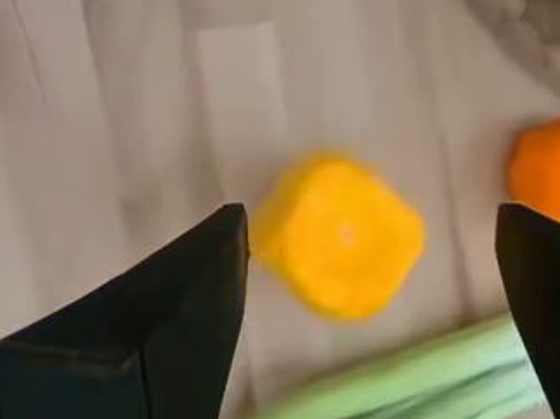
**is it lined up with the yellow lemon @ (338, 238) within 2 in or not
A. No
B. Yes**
A. No

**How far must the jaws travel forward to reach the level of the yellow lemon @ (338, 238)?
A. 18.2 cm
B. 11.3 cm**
B. 11.3 cm

